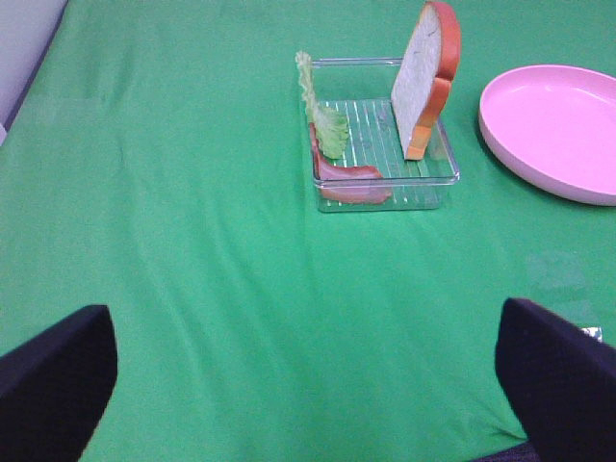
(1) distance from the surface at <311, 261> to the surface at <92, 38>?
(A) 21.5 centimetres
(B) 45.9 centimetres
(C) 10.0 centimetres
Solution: B
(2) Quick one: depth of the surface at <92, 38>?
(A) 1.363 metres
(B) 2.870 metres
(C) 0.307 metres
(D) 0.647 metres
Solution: D
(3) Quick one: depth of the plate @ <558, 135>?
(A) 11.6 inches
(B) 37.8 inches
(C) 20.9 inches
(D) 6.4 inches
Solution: C
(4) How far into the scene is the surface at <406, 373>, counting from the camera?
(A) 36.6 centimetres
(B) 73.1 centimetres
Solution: A
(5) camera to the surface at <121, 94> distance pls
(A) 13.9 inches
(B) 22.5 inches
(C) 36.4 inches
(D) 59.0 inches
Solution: B
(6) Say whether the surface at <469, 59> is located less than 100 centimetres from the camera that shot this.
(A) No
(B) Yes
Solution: B
